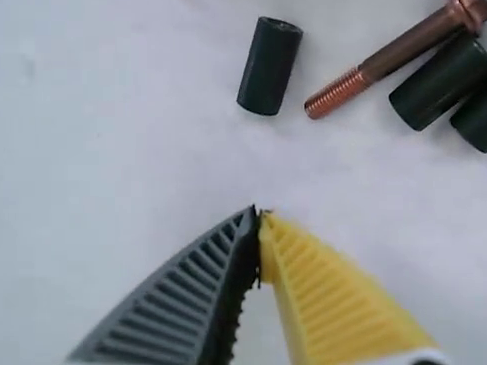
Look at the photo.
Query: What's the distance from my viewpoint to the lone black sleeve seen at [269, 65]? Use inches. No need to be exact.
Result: Around 7 in.
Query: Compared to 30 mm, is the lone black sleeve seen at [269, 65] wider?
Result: no
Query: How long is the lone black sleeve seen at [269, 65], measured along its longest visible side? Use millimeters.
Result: Somewhere around 37 mm.
